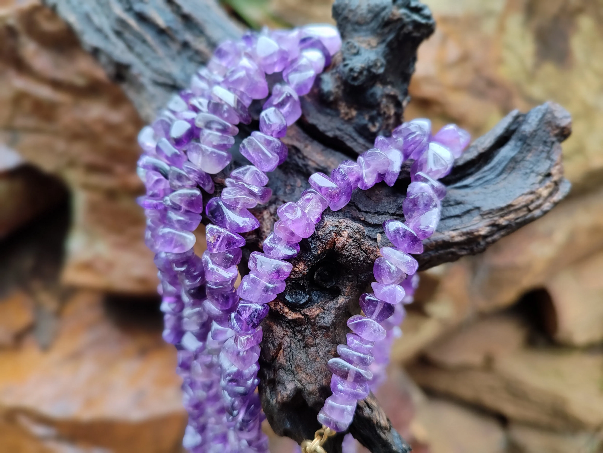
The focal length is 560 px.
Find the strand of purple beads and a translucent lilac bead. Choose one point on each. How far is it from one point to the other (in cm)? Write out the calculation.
Strand of purple beads: pixel (385, 267), depth ≈ 9.4 cm
Translucent lilac bead: pixel (230, 217), depth ≈ 9.8 cm
Offset across the image ≈ 2.8 cm
Depth offset = 9.8 - 9.4 = 0.4 cm
Straight-line distance = √(offset across the image² + depth offset²) = √(2.8² + 0.4²) = 2.8 cm
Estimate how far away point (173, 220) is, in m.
0.101
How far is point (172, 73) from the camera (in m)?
0.132
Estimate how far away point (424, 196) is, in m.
0.096
